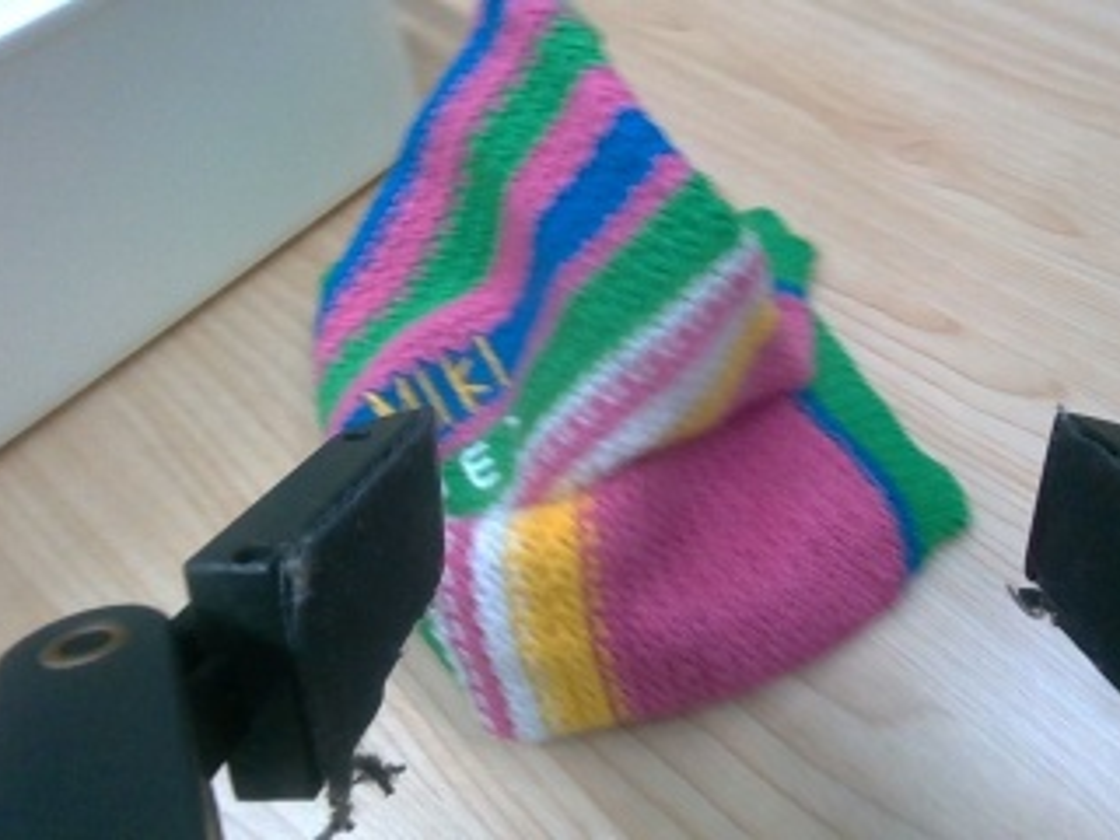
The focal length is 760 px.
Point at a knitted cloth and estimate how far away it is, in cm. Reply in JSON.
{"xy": [701, 505], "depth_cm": 17.5}
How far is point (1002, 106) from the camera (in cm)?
27.3
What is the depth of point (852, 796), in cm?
16.5
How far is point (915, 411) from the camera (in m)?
0.212
